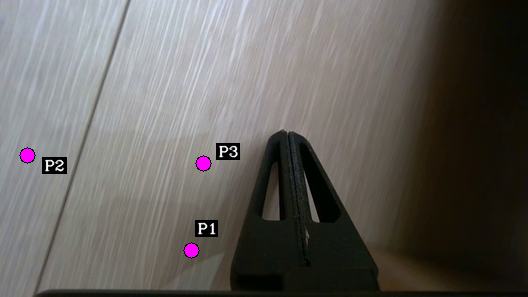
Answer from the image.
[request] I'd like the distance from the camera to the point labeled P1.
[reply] around 14.2 cm
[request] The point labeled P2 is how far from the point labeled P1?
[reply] around 8.7 cm
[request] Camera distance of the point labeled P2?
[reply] around 11.6 cm
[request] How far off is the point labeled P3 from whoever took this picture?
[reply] around 14.0 cm
